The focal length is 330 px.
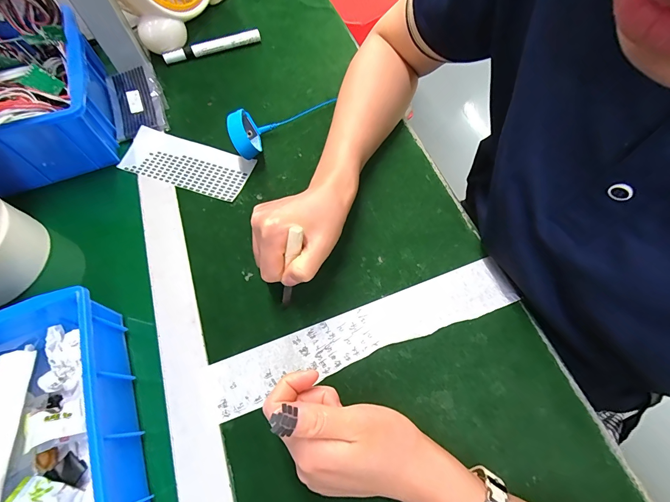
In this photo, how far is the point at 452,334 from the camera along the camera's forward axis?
30.5cm

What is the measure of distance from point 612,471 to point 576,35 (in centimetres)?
31.3

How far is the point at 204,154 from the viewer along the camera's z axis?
404 millimetres

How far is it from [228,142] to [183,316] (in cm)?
22.0

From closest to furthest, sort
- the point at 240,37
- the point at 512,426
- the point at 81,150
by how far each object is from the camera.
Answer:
the point at 512,426 < the point at 81,150 < the point at 240,37

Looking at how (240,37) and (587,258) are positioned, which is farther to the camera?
(240,37)

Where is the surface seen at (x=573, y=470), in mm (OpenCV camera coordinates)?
(186, 172, 257)

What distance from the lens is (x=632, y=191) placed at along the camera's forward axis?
0.628 feet

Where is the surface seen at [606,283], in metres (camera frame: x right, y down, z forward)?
(0.194, 0.023, 0.236)

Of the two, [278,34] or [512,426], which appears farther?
[278,34]

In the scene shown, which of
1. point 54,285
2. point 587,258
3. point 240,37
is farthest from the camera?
point 240,37

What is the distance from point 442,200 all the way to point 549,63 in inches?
6.79

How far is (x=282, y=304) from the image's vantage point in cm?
32.3

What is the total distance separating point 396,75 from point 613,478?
420 mm

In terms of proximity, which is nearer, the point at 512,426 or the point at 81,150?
the point at 512,426

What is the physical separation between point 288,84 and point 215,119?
114 mm

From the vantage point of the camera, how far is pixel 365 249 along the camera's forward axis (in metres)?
0.347

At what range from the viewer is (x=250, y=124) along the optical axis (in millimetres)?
402

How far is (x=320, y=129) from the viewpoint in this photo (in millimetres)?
418

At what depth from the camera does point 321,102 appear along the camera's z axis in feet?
1.426

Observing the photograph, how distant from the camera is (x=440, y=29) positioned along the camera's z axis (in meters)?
0.295

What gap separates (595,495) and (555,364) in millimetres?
94

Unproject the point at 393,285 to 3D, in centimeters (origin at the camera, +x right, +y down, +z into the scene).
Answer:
(5.9, 3.4, 32.8)
